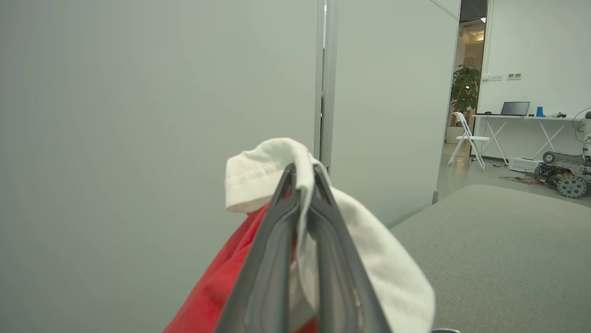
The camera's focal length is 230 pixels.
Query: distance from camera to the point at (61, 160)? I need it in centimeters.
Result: 38.1
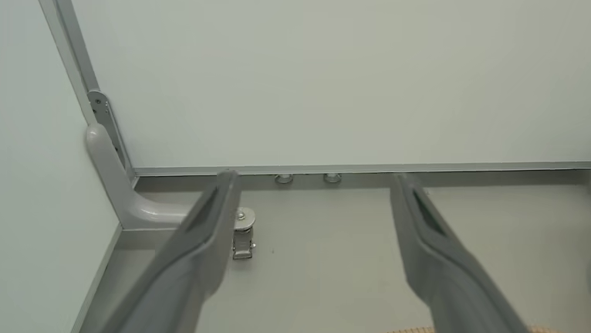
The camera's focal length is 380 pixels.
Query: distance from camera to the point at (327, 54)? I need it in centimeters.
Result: 57.3
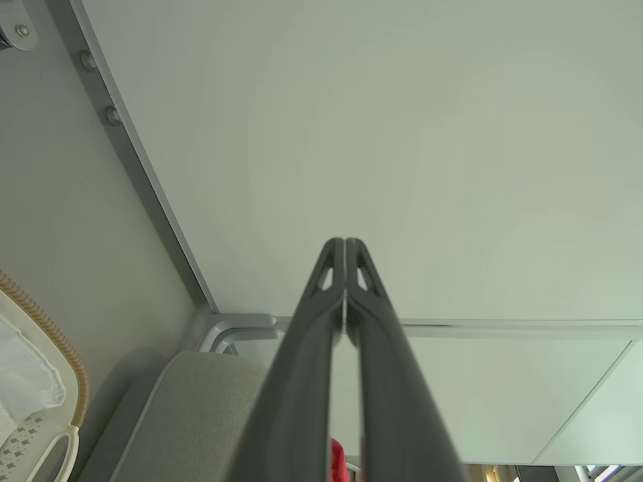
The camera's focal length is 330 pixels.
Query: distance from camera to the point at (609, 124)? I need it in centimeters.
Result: 48.0
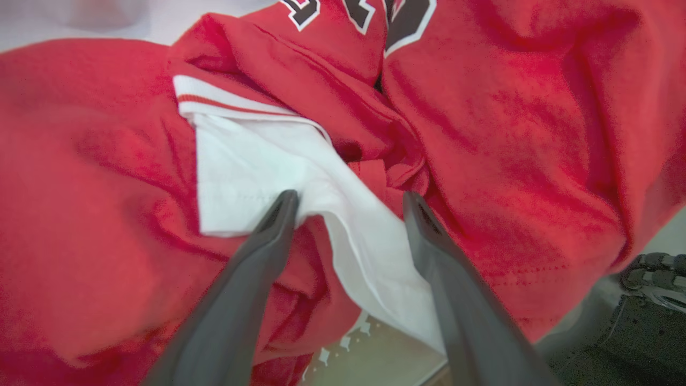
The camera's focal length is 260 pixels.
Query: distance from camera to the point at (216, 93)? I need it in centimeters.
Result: 11.0
